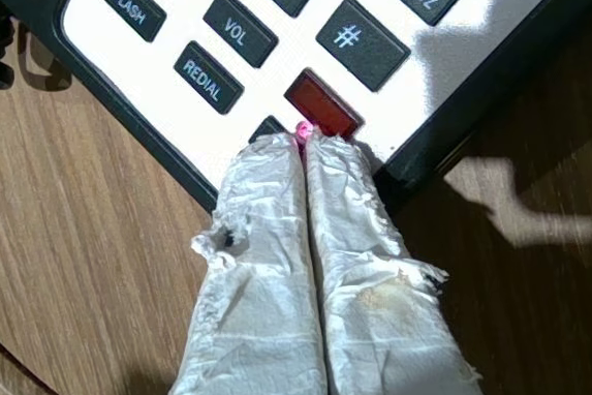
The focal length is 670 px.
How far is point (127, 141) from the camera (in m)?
0.187
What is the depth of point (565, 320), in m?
0.150
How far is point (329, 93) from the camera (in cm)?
12.4
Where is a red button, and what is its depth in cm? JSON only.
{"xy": [323, 101], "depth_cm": 12.4}
